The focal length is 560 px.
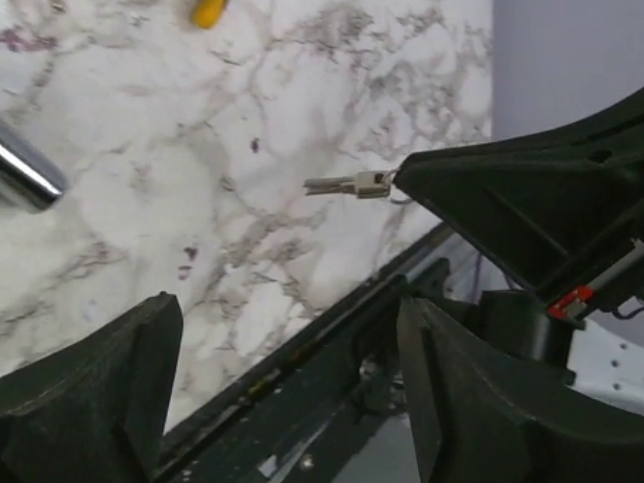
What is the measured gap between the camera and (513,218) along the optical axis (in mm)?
248

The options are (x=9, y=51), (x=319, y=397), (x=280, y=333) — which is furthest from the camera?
(x=319, y=397)

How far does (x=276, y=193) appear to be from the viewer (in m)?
0.362

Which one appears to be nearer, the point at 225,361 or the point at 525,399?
the point at 525,399

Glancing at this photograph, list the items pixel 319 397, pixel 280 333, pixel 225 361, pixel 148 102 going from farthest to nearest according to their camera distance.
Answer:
pixel 319 397 > pixel 280 333 > pixel 225 361 > pixel 148 102

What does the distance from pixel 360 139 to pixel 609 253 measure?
249mm

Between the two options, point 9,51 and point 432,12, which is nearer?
point 9,51

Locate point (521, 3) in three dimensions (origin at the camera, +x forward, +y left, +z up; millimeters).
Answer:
(664, -238, 284)

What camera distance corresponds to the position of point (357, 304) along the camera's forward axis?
473 mm

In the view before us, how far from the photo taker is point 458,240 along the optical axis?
2.136ft

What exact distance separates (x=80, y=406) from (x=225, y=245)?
0.245 m

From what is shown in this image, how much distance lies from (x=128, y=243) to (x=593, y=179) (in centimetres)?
21.2

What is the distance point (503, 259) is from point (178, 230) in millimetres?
165

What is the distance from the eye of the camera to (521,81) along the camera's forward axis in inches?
27.41

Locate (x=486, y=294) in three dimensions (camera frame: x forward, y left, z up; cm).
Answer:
(49.8, -14.7, -4.7)

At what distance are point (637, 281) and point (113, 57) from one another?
24.6 cm

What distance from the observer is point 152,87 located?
27.1 centimetres

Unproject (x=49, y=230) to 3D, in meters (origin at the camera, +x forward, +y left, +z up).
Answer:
(0.236, 0.117, 0.005)

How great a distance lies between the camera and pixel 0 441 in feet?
0.212

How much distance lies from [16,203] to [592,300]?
241 mm

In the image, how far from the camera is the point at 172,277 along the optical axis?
0.298 m

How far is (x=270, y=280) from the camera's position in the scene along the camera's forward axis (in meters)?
0.369

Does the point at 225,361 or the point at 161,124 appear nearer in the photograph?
the point at 161,124
